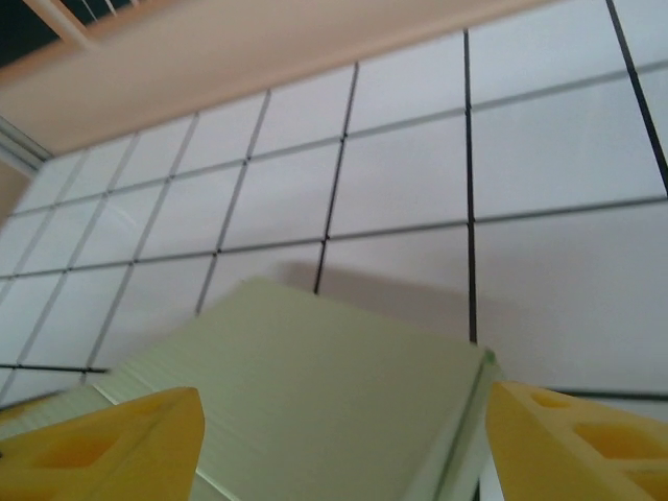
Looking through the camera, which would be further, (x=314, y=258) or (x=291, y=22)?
(x=291, y=22)

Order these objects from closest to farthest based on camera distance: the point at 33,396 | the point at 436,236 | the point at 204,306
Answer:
the point at 436,236, the point at 204,306, the point at 33,396

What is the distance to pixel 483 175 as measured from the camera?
265mm

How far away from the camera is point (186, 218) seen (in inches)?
14.98

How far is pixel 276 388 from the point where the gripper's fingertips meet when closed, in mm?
93

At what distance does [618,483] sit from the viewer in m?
0.05

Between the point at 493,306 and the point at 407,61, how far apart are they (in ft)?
0.80

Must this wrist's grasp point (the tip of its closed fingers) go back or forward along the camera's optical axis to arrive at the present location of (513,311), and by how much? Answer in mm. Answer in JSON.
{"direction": "forward", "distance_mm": 121}

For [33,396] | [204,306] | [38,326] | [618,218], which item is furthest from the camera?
[38,326]

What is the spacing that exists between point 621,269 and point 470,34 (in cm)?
23.8

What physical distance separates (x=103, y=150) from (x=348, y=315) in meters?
0.48

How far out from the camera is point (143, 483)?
2.71 inches

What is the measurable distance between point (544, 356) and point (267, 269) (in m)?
0.19

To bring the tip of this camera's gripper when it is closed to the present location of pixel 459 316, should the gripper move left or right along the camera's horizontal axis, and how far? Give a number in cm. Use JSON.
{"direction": "right", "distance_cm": 6.7}

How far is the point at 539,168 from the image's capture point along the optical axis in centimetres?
25.1

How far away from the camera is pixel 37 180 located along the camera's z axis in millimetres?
585

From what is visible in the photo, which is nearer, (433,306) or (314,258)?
(433,306)

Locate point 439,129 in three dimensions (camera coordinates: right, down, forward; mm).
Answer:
(78, -92, 302)

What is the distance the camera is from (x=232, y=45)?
0.44m

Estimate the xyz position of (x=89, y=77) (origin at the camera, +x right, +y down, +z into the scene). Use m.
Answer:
(-0.303, -0.220, 0.506)

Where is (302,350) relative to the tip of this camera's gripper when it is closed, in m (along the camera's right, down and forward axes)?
(-0.017, 0.011, 0.103)

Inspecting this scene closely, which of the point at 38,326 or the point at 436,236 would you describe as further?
the point at 38,326

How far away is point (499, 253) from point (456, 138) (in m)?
0.10

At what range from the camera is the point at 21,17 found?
1.480 ft

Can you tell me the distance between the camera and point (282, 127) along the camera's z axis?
389mm

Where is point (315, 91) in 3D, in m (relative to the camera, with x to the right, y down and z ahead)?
(-0.017, -0.158, 0.397)

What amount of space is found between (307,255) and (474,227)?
0.11 meters
